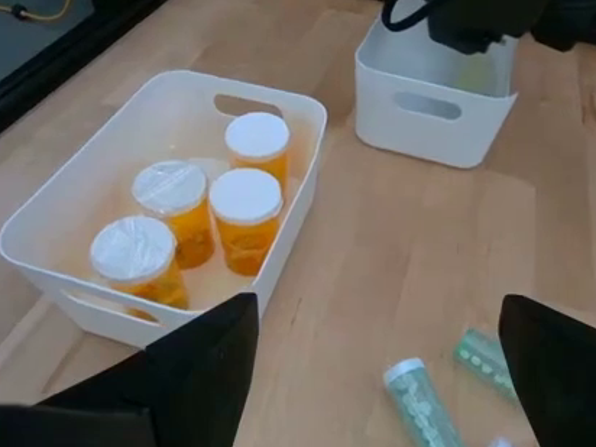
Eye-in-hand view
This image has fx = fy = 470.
Q1. What's the distance to pixel (122, 159) from the camera position?
A1. Roughly 34.0 cm.

Q2. What's the distance to pixel (450, 242) from the camera position?
A2. Roughly 36.7 cm.

Q3. What's the distance to pixel (569, 428) from the camera position?
A3. Roughly 7.5 cm.

Q4. What's the distance to pixel (16, 51) from the camera position?
A4. Roughly 211.3 cm.

